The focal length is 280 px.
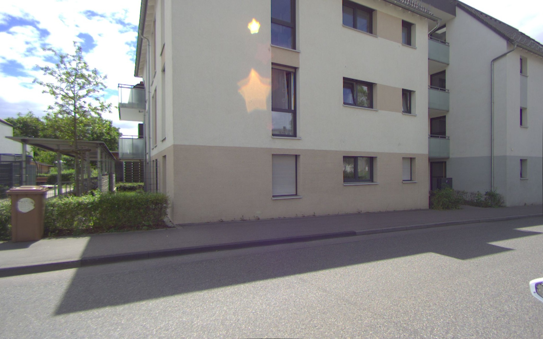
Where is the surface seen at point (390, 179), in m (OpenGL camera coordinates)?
(4.89, -0.32, -11.64)

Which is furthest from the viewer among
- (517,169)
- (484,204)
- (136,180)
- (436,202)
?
(136,180)

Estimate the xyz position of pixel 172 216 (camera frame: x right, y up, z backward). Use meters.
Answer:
(-2.74, -1.16, -7.52)

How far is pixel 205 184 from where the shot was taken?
7.95 m

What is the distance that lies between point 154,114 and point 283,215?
23.2 feet

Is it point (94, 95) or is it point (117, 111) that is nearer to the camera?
point (94, 95)

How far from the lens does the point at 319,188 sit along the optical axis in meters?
9.88

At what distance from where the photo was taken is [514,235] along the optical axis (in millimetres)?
7335

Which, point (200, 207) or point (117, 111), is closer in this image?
point (200, 207)

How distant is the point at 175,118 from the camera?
7519mm

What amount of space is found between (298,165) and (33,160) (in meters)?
28.7

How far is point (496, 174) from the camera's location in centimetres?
1539

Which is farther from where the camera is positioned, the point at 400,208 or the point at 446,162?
the point at 446,162

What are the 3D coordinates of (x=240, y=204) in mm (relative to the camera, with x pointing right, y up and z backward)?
(-1006, -963, -8442)

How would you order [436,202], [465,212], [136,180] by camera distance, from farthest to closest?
[136,180], [436,202], [465,212]

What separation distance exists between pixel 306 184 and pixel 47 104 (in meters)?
7.94

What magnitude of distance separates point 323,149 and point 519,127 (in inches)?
545

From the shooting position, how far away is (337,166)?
10259mm

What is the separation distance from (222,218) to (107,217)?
290cm

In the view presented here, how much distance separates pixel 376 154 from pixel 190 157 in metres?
7.37

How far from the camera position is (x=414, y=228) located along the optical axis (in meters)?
8.19

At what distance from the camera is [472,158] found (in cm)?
1642

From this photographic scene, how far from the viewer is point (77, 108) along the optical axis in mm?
7602
